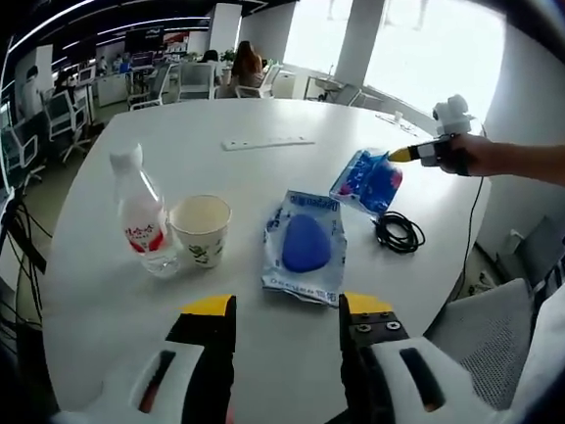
Adding atmospheric haze in post, where far objects fade toward gray, which of the blue-and-white packet at (305, 247) or the white power strip would keep more of its original color?
Answer:
The blue-and-white packet
Assuming identical actual sizes, which would cover more pixels: the white power strip or the blue-and-white packet at (305, 247)?
Answer:
The blue-and-white packet
Rotating the picture 90 degrees counterclockwise, which would sit farther left, the white power strip or the blue-and-white packet at (305, 247)?
Answer:
The white power strip
Trimming the image from the bottom edge upward, which of the white power strip or the blue-and-white packet at (305, 247) stays visible longer?
Answer:
The white power strip
